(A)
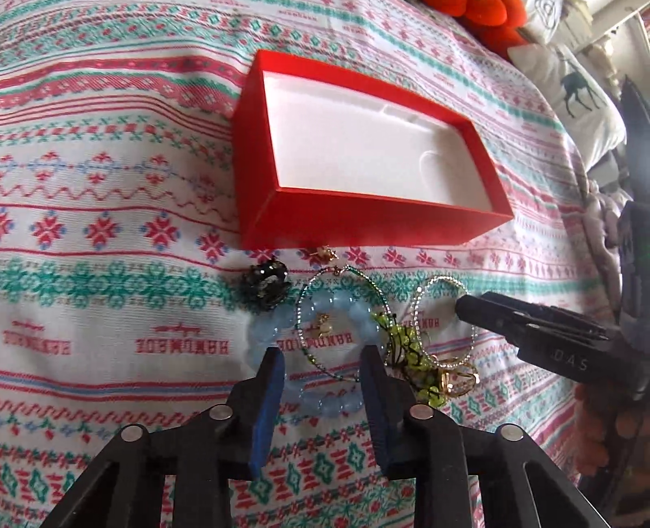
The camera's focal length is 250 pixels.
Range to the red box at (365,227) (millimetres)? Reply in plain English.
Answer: 160 mm, roughly.
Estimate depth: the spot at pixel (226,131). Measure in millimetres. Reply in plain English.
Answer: It's roughly 164 mm from the lens.
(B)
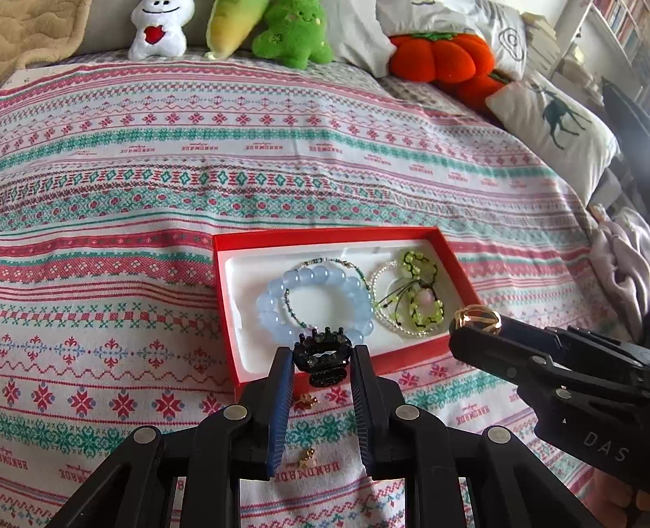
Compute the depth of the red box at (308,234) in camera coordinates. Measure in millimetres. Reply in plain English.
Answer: Approximately 198 mm.
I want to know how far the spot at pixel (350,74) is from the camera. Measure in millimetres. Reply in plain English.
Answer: Looks like 551 mm.
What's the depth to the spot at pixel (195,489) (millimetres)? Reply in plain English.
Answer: That's 47 mm.
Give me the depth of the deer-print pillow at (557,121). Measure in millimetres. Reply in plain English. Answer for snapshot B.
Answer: Estimated at 528 mm.
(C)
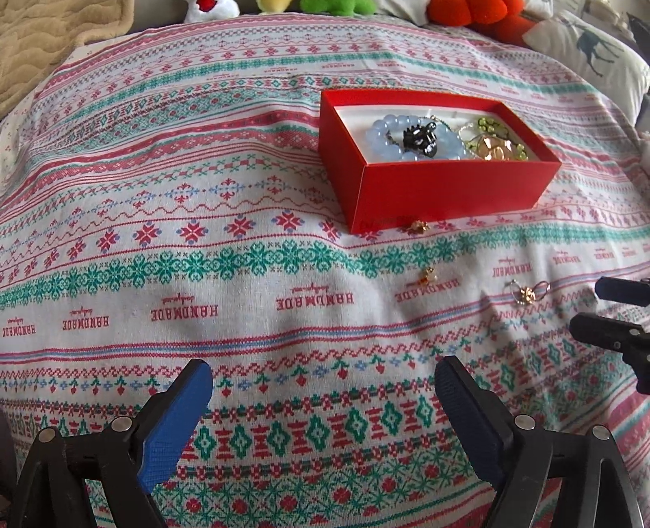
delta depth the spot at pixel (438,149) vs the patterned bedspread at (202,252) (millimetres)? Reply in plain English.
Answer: 33 mm, approximately.
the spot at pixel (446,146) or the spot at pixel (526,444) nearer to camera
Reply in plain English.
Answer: It's the spot at pixel (526,444).
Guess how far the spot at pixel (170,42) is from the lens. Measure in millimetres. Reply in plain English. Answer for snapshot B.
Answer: Looks like 359 mm.
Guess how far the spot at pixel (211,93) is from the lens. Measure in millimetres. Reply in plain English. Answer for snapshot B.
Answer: Around 306 mm.
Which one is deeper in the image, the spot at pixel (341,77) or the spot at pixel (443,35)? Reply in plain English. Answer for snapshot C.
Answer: The spot at pixel (443,35), it's more distant.
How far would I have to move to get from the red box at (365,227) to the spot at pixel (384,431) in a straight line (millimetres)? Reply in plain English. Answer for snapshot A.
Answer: Roughly 110 mm in a straight line.
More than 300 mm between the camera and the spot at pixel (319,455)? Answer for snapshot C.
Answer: No.
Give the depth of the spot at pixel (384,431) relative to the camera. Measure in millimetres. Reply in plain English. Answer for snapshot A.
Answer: 75 mm, roughly.
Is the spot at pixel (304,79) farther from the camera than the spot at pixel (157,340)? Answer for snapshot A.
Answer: Yes.
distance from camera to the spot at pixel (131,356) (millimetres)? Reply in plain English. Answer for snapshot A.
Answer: It's about 107 mm away.
